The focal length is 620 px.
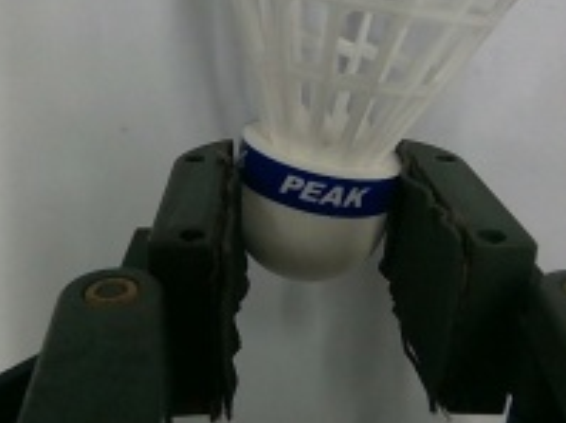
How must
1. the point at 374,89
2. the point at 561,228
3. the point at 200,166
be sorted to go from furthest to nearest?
the point at 561,228, the point at 200,166, the point at 374,89

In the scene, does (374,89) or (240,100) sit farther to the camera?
(240,100)

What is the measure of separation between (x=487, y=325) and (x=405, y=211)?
22mm

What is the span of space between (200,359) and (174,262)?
0.51 inches

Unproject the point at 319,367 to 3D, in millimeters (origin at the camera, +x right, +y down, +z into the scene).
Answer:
(7, 31, 126)

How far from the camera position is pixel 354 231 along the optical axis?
3.46 inches

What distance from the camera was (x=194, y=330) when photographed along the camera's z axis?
0.077m

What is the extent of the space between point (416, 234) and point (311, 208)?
0.050 ft

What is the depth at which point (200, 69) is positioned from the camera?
4.85 inches

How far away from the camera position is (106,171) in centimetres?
12.9

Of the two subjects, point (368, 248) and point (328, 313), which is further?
point (328, 313)

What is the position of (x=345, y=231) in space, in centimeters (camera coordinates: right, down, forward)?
(0.9, 0.3, 8.7)

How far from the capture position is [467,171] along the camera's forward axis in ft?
0.300

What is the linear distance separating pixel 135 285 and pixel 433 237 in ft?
0.127

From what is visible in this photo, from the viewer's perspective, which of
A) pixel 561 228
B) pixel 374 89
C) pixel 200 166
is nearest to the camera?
pixel 374 89

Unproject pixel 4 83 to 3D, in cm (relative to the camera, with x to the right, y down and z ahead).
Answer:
(-6.1, -2.8, 13.0)

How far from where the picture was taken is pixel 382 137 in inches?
3.25

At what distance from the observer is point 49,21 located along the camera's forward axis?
0.417 ft

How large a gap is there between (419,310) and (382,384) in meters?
0.043

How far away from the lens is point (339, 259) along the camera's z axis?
0.295 ft

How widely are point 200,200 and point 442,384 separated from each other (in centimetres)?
3.9

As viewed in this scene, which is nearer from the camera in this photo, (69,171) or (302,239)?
(302,239)

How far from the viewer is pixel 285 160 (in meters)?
0.083
